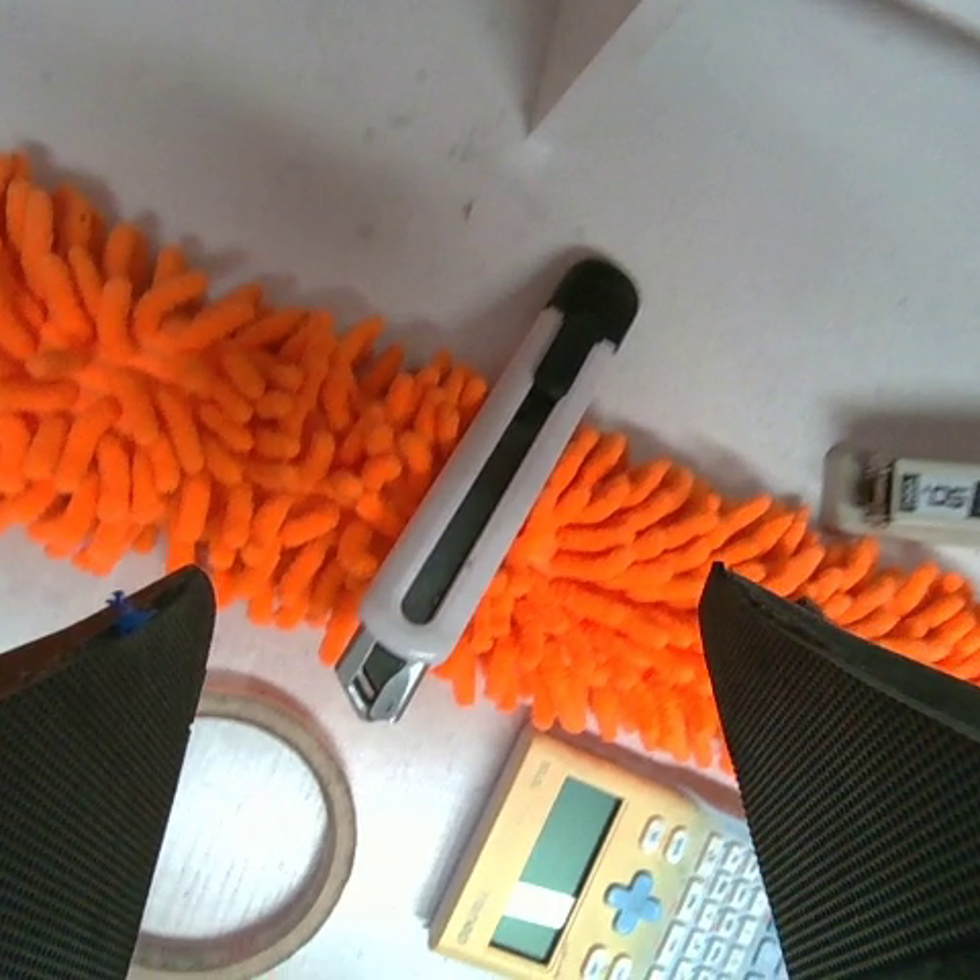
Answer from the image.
Question: the depth at the calculator? Round it. Don't use digits.
Answer: Ten inches.

Question: How far must I push the gripper forward so the fingertips line up with the tape roll? Round it. Don't use digits.
Answer: One inch.

Question: Exercise: find the lateral displacement from the fingertips to the calculator. Round it. Don't use digits.
Answer: Two inches right.

Question: The tape roll on the left side of the tool?
Answer: Yes.

